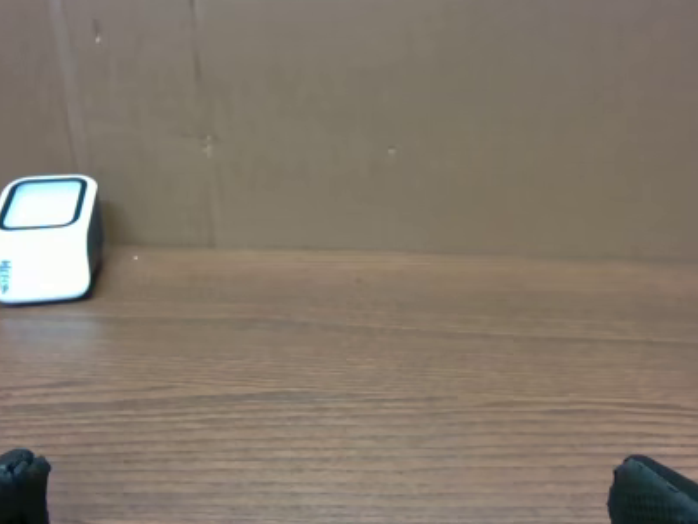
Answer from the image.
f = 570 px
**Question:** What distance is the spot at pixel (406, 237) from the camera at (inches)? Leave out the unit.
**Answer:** 24.9

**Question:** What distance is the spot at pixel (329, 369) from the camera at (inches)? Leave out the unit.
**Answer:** 16.9

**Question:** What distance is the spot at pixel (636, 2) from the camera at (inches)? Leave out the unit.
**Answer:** 20.7

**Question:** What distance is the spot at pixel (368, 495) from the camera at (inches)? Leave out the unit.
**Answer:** 12.5

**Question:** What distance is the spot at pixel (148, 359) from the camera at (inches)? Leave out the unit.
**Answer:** 17.2

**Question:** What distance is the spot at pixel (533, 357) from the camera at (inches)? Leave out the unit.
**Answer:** 17.6

